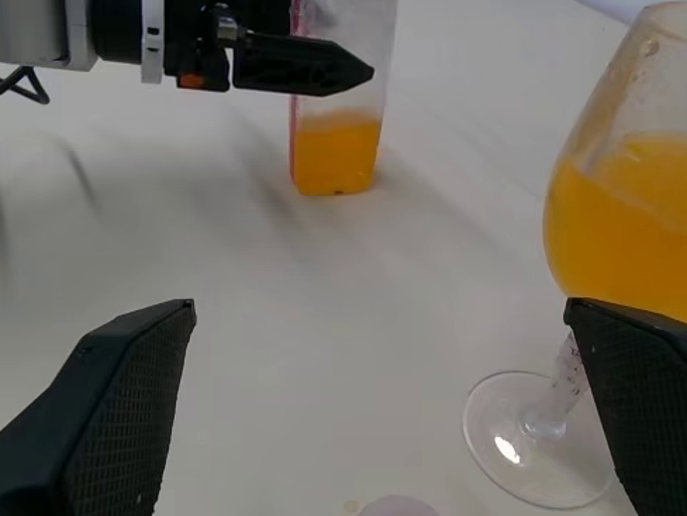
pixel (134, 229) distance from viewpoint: 33.6 centimeters
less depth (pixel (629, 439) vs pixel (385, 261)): pixel (629, 439)
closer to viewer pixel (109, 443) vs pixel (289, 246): pixel (109, 443)
